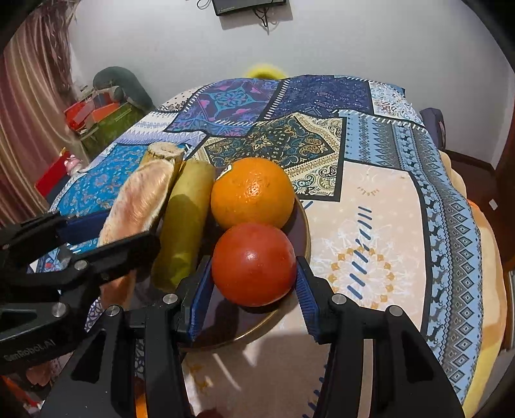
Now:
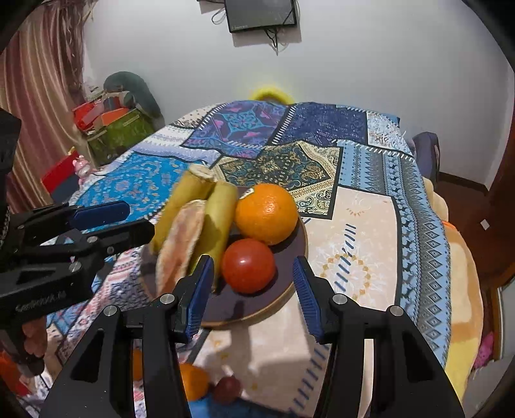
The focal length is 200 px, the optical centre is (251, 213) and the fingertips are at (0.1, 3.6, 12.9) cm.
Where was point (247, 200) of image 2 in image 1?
[224, 181]
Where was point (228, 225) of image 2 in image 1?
[203, 214]
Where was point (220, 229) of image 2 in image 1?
[193, 219]
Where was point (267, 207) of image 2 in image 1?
[249, 188]
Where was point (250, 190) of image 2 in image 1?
[228, 167]
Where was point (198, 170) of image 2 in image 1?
[161, 148]
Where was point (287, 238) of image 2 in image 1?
[282, 227]
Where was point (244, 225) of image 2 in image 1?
[222, 213]
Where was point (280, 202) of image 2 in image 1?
[267, 179]
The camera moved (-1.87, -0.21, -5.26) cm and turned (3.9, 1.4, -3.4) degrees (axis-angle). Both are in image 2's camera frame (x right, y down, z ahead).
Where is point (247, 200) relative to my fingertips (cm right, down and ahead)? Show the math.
In image 1: (224, 181)
Lens distortion: small
With the camera's turn undone = (224, 181) rotated by (-3.9, -1.4, 3.4) degrees = (221, 193)
Disparity in x = 221 - 247 = -26 px
Pixels from centre = 221 - 251 = -30 px
Depth = (focal length × move right - pixels from centre × move ahead) / disparity = (200 × (-1.87) - (-30) × (-5.26)) / (-26) = (-374 - 157.8) / (-26) = -531.8 / (-26) = 20.5 cm
Right of the camera = (x - centre x) × depth / focal length = (247 - 251) × 20.5 / 200 = -0.4 cm
Down from the camera = (y - centre y) × depth / focal length = (200 - 213) × 20.5 / 200 = -1.3 cm
Offset = (right, down, depth) - fingertips = (-0.4, -1.3, 20.5) - (0.1, 3.6, 12.9) = (-0.5, -4.9, 7.6) cm
Between the fingers? no
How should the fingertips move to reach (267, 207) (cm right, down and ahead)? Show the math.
In image 1: (249, 188)
Lens distortion: small
With the camera's turn undone = (249, 188) rotated by (-3.9, -1.4, 3.4) degrees = (245, 201)
Disparity in x = 245 - 267 = -22 px
Pixels from centre = 245 - 251 = -6 px
Depth = (focal length × move right - pixels from centre × move ahead) / disparity = (200 × (-1.87) - (-6) × (-5.26)) / (-22) = (-374 - 31.56) / (-22) = -405.56 / (-22) = 18.4 cm
Right of the camera = (x - centre x) × depth / focal length = (267 - 251) × 18.4 / 200 = 1.5 cm
Down from the camera = (y - centre y) × depth / focal length = (207 - 213) × 18.4 / 200 = -0.6 cm
Offset = (right, down, depth) - fingertips = (1.5, -0.6, 18.4) - (0.1, 3.6, 12.9) = (1.4, -4.2, 5.5) cm
Between the fingers? no
